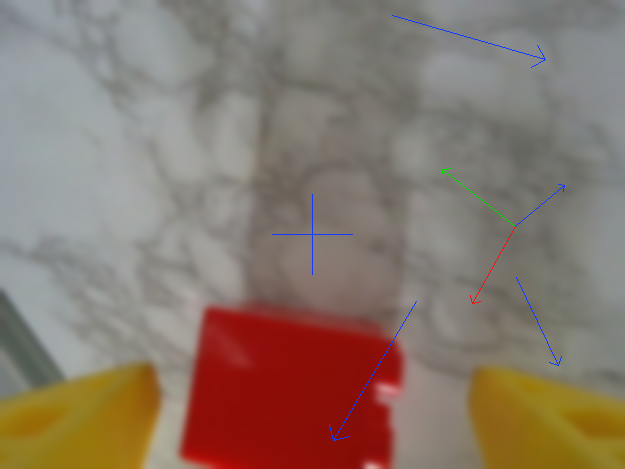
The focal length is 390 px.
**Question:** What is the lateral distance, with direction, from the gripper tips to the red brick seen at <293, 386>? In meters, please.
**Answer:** 0.004 to the left

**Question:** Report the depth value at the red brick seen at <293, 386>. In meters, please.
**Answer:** 0.076

